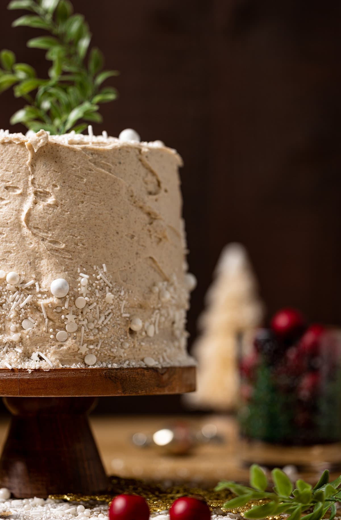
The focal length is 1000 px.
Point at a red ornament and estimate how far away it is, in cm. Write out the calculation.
Pixel: (288, 324)
Opposite edges: (271, 322), (304, 326)
Size in the image = sqrt((304 - 271)^2 + (326 - 322)^2) = 33 px
Actual size: about 2.2 cm
Distance from the camera = focal length * actual size / size in the image = 1000 * 2.2 / 33 = 66.7 cm
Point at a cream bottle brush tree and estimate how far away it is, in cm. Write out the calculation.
Pixel: (226, 330)
Opposite edges: (212, 408), (240, 244)
Size in the image = sqrt((240 - 212)^2 + (408 - 244)^2) = 166 px
Actual size: about 14.4 cm
Distance from the camera = focal length * actual size / size in the image = 1000 * 14.4 / 166 = 86.7 cm
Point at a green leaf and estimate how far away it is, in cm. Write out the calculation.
Pixel: (31, 22)
Opposite edges: (14, 20), (49, 23)
Size in the image = sqrt((49 - 14)^2 + (23 - 20)^2) = 35 px
Actual size: about 2.0 cm
Distance from the camera = focal length * actual size / size in the image = 1000 * 2.0 / 35 = 57.1 cm
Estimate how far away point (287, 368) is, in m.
0.643
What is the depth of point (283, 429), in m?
0.642
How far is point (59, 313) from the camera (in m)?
0.498
